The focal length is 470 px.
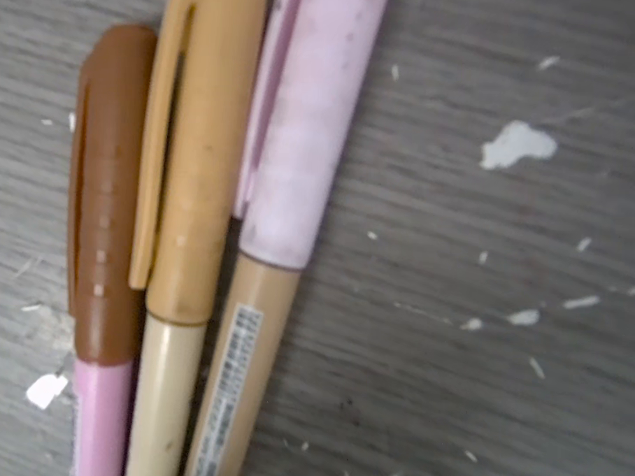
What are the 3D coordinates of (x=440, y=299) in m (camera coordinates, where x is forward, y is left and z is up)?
(0.095, -0.022, -0.011)

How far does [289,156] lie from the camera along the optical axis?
0.08 m

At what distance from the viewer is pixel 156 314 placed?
82 millimetres

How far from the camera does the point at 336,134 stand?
3.21 inches

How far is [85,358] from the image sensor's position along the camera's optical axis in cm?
8.3

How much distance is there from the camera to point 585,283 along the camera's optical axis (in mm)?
95

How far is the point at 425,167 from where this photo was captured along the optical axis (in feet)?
0.30

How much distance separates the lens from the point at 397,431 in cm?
9.8

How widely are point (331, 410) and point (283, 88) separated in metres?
0.06

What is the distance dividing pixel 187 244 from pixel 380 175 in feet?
0.12

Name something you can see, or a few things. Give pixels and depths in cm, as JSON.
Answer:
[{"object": "pink cap", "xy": [325, 59], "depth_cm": 7.8}, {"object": "tan-barrelled pen", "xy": [238, 377], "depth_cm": 8.5}, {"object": "tan cap", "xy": [206, 146], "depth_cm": 7.9}, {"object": "brown cap", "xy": [108, 181], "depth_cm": 7.9}]

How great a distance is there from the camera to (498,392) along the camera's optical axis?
97 millimetres

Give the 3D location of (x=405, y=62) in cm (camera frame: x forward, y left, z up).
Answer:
(9.1, -1.4, 2.8)
